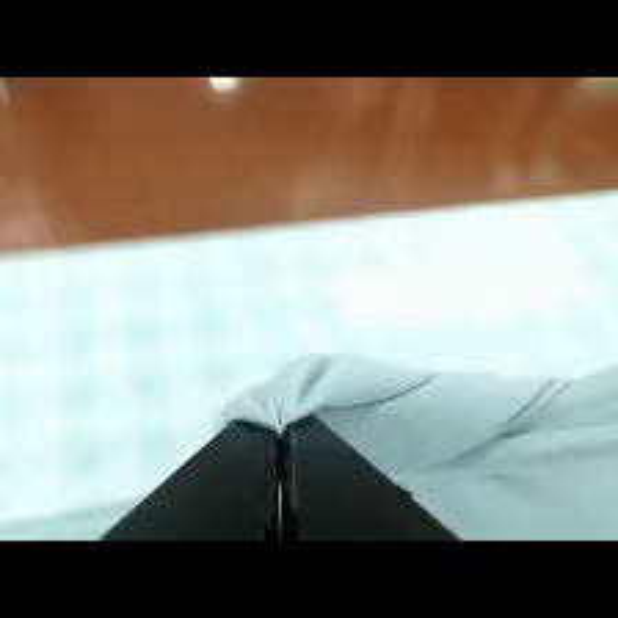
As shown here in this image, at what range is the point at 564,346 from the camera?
32.62 inches

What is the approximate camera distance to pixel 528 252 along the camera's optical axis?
3.068 ft

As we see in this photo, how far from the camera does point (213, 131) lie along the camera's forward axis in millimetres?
1071

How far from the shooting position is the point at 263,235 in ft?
3.020

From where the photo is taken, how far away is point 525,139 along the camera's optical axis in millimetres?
1101

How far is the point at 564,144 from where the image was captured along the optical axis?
1096mm

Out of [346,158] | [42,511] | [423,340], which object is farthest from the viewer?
[346,158]

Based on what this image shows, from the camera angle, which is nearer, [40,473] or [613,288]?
[40,473]

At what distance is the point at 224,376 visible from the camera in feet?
2.523

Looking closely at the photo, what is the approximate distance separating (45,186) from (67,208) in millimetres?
62

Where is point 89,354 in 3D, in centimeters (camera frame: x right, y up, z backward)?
(-23.2, -4.0, -77.6)

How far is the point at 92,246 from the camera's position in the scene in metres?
0.885

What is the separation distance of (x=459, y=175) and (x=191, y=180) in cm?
41.2

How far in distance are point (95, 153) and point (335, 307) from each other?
0.462 metres

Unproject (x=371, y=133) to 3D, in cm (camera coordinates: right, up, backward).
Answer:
(13.7, 30.6, -108.8)

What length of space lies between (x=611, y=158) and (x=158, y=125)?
0.736 m

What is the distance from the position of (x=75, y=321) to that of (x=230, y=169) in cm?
35.3

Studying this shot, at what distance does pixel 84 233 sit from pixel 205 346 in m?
0.255

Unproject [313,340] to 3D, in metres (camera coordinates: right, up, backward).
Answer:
(0.031, -0.025, -0.813)

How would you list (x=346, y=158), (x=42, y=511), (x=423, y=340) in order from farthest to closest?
1. (x=346, y=158)
2. (x=423, y=340)
3. (x=42, y=511)

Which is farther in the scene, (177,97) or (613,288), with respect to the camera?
(177,97)

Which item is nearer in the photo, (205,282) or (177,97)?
(205,282)

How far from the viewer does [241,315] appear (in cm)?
83.2
